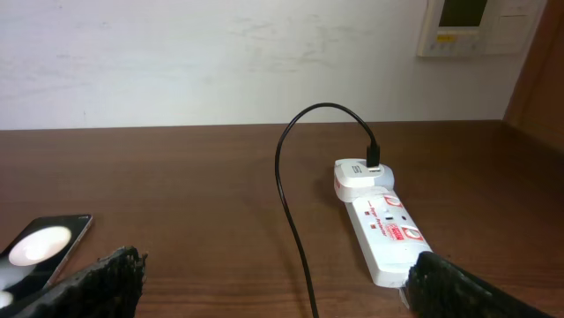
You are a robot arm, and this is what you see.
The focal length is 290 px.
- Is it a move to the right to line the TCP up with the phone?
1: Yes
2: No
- 2: No
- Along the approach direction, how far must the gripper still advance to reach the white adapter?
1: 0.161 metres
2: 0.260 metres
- 1: 0.161 metres
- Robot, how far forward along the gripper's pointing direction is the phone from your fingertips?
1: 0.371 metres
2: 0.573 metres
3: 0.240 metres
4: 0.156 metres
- 4: 0.156 metres
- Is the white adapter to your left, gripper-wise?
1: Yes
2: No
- 2: No
